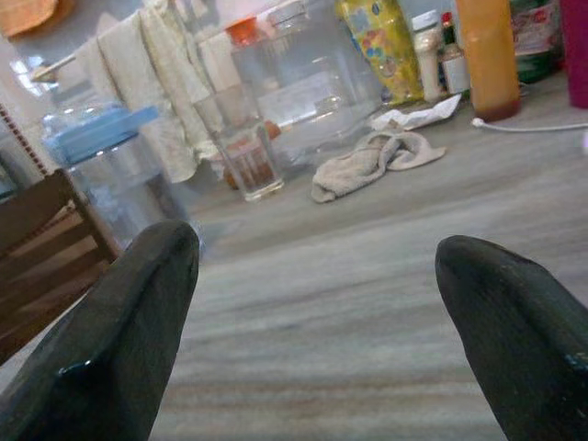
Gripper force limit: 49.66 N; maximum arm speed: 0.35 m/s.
Which of the spot at (357, 220) and the spot at (110, 294) is at the front, depth-wise? Answer in a sentence.
The spot at (357, 220) and the spot at (110, 294) differ in depth, and the closer of them is the spot at (110, 294).
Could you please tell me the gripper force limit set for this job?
49.66 N
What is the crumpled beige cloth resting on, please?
The striped grey tabletop
Estimate the depth separation of the spot at (394, 37) relative to the spot at (46, 349). Report lengths in cm. No need to be exact. Answer in a sentence.
In this image, the spot at (394, 37) is behind the spot at (46, 349) by roughly 54 cm.
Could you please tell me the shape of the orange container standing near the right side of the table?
Tall and roughly cylindrical
From where this photo was taken, how far away is the blue-lidded jar at (110, 174) (cm)? No need to be exact. Answer in a sentence.
Looking through the camera, the blue-lidded jar at (110, 174) is about 36 cm away.
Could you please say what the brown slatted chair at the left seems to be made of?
Wood
